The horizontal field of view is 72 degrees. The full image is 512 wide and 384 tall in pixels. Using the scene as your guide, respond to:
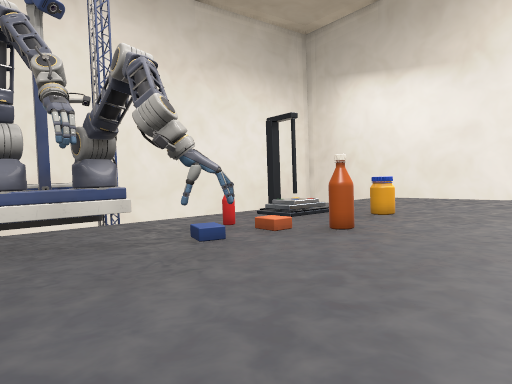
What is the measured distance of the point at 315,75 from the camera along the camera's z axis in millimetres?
5374

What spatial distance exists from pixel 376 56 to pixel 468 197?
6.821ft

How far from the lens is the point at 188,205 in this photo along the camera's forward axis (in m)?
4.307

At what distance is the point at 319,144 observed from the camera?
17.654ft

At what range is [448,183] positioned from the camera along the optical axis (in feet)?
12.860

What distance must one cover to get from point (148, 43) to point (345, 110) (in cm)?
270.0

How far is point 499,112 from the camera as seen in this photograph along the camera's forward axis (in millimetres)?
3502

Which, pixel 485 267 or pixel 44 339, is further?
pixel 485 267

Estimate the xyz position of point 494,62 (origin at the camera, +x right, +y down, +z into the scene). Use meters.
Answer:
(2.361, -1.282, 3.514)

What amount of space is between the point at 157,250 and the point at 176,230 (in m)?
0.263

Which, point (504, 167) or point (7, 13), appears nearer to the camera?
point (7, 13)

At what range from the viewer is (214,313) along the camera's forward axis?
0.346m

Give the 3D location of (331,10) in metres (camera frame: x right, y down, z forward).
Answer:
(1.003, -2.411, 4.716)

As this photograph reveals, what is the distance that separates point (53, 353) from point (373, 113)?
4.798 m

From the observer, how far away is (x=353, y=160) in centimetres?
490.4

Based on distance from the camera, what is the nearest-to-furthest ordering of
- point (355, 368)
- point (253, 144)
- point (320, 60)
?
point (355, 368) → point (253, 144) → point (320, 60)

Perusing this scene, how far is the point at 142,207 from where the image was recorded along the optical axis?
3.963 metres

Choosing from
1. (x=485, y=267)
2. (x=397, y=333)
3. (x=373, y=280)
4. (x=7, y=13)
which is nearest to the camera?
(x=397, y=333)

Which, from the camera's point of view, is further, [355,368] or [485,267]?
[485,267]

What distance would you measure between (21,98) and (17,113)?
0.476 ft

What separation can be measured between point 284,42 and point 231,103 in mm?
1392

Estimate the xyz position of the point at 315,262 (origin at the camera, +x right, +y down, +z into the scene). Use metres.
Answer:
(0.090, 0.107, 0.537)

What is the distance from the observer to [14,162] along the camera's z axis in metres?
1.059
